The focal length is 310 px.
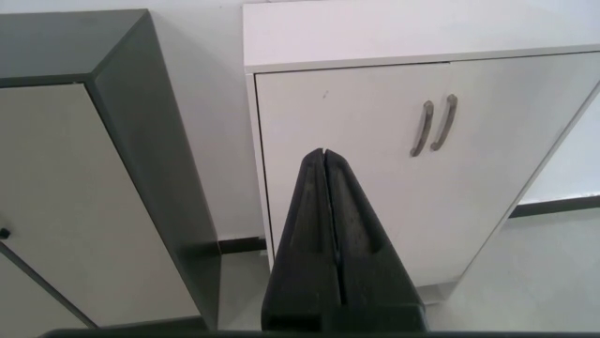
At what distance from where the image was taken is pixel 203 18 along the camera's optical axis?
0.52 meters

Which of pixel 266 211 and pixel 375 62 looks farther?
pixel 266 211

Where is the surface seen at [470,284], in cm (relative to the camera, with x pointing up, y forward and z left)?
(-31.8, 88.8, -49.9)

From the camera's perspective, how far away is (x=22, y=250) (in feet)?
1.53

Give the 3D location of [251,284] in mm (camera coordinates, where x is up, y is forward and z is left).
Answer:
(-322, 896, 140)

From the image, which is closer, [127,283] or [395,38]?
[395,38]

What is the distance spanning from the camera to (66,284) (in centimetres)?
54.6

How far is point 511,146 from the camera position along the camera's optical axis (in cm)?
46.1

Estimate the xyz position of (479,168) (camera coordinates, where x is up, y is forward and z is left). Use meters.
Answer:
(0.010, 0.484, -0.287)

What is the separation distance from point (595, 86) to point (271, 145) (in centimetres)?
44.0

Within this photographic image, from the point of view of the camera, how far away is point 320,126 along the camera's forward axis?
1.282 feet

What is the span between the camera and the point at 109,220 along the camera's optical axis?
45.0 cm

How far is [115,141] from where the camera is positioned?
365mm

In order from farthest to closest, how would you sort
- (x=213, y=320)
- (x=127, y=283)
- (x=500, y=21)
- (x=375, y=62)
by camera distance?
(x=213, y=320) → (x=127, y=283) → (x=500, y=21) → (x=375, y=62)

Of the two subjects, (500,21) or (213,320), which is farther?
(213,320)

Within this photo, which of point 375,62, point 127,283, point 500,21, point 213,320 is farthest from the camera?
point 213,320

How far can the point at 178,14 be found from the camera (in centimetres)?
51.4

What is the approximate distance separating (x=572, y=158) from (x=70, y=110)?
120.4cm

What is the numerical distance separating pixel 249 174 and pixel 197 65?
0.29 metres

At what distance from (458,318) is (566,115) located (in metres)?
0.62

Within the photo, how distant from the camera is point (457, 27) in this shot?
0.41 meters

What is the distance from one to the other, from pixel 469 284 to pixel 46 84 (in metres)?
1.04

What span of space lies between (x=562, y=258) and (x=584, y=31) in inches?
32.95
